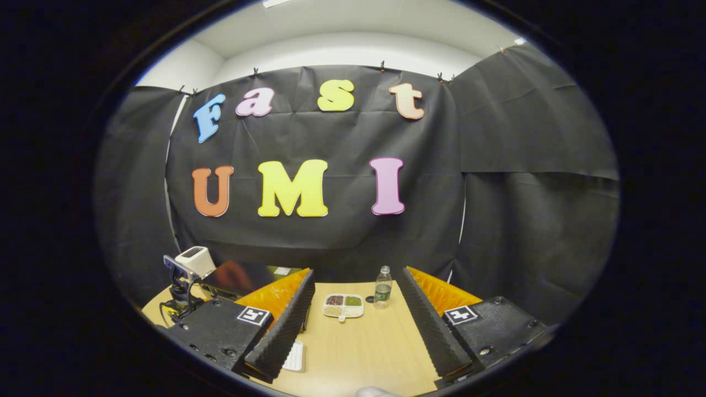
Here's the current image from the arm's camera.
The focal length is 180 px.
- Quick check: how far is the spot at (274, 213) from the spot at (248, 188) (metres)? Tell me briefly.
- Around 0.196 metres.
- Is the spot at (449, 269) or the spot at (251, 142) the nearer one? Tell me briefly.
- It looks like the spot at (251, 142) is nearer.
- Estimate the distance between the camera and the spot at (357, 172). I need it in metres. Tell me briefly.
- It's about 0.778 metres away.
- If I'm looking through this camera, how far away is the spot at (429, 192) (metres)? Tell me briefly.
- 0.807 metres or so.
